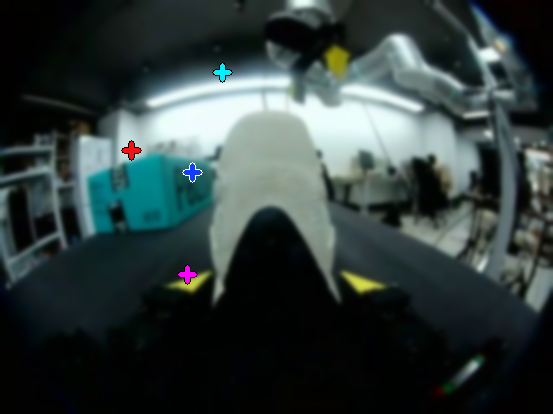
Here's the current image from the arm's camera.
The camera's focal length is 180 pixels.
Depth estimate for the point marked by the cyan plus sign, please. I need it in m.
Approximately 2.343 m
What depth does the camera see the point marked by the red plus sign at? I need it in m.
Approximately 2.685 m
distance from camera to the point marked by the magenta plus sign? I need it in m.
Approximately 0.163 m
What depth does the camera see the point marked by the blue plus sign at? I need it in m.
Approximately 0.465 m
